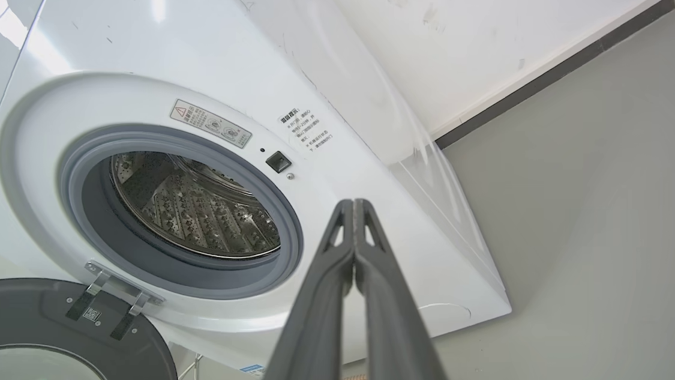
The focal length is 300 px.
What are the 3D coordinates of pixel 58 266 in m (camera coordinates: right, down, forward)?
(-0.459, 0.127, 0.485)

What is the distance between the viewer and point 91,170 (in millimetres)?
415

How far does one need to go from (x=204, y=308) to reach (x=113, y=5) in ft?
1.66

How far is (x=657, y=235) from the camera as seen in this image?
428 mm

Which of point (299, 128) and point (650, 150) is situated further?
point (650, 150)

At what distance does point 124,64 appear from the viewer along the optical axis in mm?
271

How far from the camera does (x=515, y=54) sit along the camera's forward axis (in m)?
0.77

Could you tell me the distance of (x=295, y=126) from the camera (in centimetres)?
29.6

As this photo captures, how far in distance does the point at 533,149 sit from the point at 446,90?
0.956ft

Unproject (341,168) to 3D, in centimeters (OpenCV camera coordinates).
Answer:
(0.4, -2.4, 32.4)

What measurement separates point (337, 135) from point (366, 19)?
59.9cm

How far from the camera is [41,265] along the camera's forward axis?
48.6cm

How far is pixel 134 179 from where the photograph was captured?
0.59m

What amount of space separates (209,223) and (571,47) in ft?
3.44

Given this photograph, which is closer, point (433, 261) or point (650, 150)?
point (433, 261)

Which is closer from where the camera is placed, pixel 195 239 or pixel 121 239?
pixel 121 239

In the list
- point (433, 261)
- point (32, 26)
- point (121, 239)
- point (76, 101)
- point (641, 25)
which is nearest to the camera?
point (32, 26)

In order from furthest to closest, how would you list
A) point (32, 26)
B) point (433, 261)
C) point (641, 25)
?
point (641, 25)
point (433, 261)
point (32, 26)

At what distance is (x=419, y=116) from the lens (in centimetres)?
91.1

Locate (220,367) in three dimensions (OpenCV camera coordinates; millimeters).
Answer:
(-407, 616, 1027)

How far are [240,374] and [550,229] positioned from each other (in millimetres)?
954

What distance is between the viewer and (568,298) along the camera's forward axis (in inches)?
18.46

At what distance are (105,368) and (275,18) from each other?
590 millimetres
